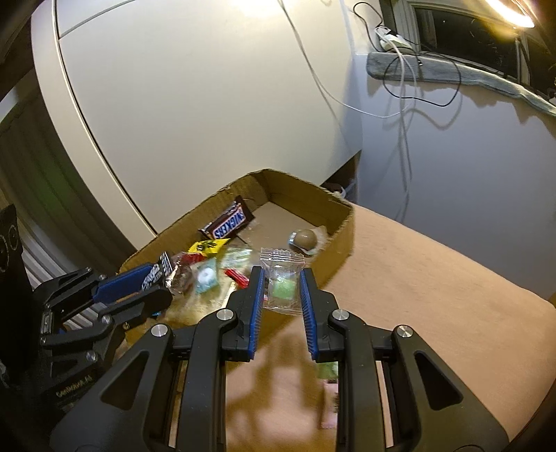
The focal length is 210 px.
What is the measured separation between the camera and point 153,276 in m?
0.132

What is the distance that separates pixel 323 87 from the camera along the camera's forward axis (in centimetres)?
42.6

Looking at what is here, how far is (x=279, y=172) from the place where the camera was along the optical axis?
0.281 m

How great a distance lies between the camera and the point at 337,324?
0.238 feet

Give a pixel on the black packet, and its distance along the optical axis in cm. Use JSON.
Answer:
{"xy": [158, 275], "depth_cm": 12.9}

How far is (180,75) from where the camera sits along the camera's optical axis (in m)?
0.230

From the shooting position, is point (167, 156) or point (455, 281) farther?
point (167, 156)

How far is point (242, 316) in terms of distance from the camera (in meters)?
0.079

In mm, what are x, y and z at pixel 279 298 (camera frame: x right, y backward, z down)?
(1, -113, 44)

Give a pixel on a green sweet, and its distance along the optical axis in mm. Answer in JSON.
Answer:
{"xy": [282, 285], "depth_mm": 116}

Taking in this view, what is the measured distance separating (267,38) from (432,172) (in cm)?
55.1

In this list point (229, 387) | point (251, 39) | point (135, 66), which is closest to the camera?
point (229, 387)

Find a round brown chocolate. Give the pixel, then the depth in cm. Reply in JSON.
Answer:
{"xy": [305, 240], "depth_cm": 24.4}

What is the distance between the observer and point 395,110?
47.7cm

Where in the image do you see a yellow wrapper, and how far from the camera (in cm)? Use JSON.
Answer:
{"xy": [207, 246], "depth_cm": 23.3}

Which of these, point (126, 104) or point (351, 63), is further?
point (351, 63)

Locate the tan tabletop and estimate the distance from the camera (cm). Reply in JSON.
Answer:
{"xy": [434, 278], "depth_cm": 18.0}

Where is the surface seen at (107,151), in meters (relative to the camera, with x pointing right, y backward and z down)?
(-0.225, -0.203, -0.090)

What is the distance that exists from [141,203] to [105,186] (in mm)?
67

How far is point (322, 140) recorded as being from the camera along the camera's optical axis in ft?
1.654

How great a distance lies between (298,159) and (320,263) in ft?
1.095

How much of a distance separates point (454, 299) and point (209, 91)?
420 mm
